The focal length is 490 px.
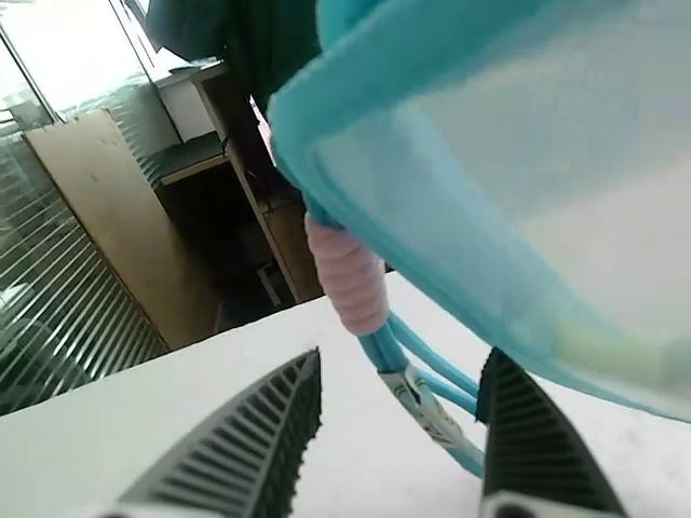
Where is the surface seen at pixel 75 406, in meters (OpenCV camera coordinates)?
(-0.266, 0.144, 0.479)

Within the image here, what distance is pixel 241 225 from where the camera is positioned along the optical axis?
208.5cm

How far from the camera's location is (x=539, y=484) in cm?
8.1

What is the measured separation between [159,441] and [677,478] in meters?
0.347

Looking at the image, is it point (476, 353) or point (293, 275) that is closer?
point (476, 353)

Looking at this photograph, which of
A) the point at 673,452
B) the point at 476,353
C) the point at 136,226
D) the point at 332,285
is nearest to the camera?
the point at 332,285

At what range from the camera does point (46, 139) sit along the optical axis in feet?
3.844

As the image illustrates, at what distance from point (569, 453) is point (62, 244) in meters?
1.249

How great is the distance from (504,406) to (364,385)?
270 mm

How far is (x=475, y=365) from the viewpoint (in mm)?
346

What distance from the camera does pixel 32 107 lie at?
1.210 m

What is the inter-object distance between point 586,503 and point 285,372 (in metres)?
0.067

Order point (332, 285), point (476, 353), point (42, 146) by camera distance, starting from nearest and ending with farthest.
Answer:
point (332, 285) → point (476, 353) → point (42, 146)

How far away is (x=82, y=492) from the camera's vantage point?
0.366 meters

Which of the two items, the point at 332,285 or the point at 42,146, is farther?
the point at 42,146

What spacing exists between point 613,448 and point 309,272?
1283 mm

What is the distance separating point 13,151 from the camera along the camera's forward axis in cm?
107.2

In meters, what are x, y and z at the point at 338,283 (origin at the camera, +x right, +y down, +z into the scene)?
(-0.002, 0.006, 0.130)

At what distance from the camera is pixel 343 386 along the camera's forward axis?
0.370 m

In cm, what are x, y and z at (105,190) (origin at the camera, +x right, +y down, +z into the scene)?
(-67.4, -19.1, 136.3)

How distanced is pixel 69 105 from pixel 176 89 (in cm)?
86.7

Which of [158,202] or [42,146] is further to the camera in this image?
[158,202]

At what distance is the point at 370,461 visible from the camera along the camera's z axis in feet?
0.992
